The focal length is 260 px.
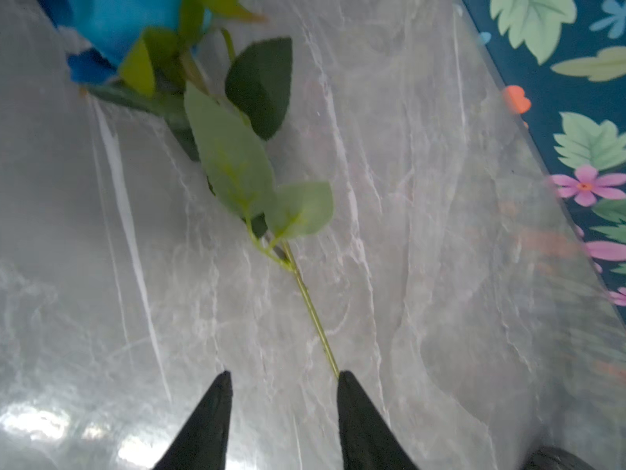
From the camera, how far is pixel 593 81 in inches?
9.42

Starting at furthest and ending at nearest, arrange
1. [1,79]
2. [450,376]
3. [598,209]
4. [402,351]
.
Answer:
[598,209], [450,376], [402,351], [1,79]

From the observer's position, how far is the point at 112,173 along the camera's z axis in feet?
0.36

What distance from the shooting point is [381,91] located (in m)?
0.18

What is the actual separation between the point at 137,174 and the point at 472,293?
27.0cm

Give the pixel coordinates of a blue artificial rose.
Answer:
[117,28]

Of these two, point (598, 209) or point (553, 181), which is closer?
point (553, 181)

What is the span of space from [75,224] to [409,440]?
0.27m

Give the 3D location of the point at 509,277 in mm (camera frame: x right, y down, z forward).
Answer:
(192, 39, 276)

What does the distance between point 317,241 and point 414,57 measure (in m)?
0.15

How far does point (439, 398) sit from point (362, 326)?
4.50 inches

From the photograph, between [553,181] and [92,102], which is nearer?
[92,102]

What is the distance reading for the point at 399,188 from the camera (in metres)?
0.20

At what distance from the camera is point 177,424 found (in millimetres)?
131

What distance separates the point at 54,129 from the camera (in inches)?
3.94

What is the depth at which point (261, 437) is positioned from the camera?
0.15 meters

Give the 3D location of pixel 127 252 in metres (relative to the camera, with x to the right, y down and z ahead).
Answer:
(-0.087, 0.008, 0.116)

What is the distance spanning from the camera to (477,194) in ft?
0.80
